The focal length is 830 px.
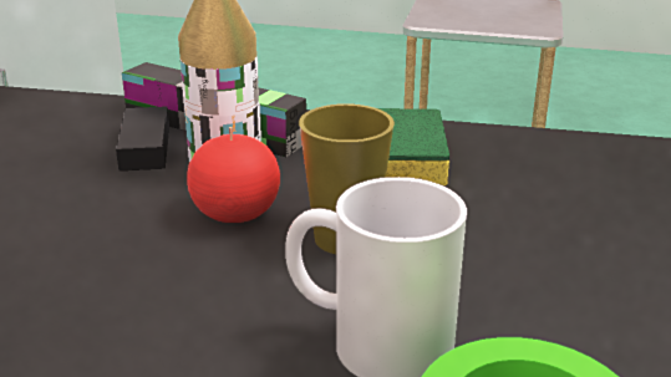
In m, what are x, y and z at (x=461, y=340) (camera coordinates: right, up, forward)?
(0.080, -0.097, 0.524)

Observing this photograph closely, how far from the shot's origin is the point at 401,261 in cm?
44.5

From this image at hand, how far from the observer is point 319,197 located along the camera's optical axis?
1.942ft

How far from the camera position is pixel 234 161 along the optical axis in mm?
616

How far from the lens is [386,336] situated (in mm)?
470

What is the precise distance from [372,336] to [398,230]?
7.6 centimetres

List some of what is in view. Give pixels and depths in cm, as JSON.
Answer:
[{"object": "mug", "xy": [390, 275], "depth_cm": 45.0}, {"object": "cup", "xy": [342, 157], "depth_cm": 56.4}]

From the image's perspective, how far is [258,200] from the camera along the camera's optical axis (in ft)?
2.05

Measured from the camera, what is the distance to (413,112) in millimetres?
772

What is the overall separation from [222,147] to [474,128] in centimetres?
29.5

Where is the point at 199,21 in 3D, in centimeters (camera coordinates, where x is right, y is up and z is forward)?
(-10.5, 12.9, 64.4)

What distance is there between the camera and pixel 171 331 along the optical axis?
0.53 meters

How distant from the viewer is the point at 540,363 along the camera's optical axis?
1.420 ft
